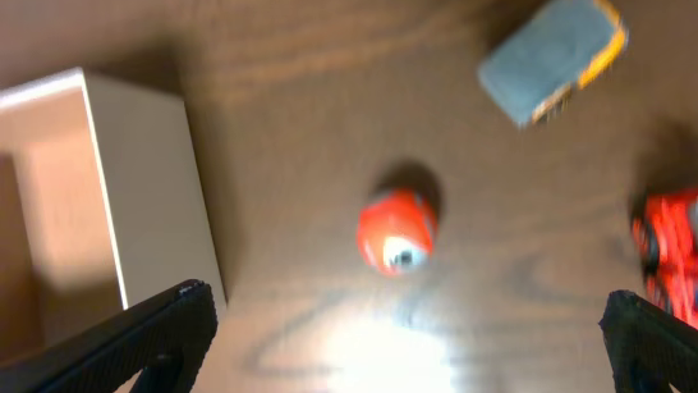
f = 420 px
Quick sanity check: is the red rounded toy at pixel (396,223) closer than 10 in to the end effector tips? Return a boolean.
true
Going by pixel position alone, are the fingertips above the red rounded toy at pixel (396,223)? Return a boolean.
false
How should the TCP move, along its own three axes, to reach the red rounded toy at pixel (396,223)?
0.3 in to the left, then 3.2 in down, then 6.7 in forward
